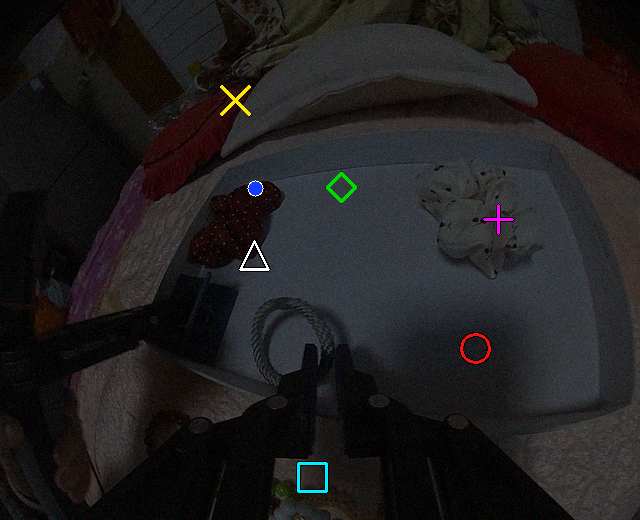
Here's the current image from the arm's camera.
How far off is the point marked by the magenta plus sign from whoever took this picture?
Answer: 10.7 centimeters.
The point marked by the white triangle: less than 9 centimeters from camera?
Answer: No.
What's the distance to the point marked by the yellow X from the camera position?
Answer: 36.8 centimeters.
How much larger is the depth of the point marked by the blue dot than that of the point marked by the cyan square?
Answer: 12.8 centimeters.
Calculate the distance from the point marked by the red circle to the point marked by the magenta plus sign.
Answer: 6.9 centimeters.
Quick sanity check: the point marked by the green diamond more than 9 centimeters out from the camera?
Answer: Yes.
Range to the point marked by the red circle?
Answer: 11.0 centimeters.
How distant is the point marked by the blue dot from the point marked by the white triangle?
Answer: 6.7 centimeters.
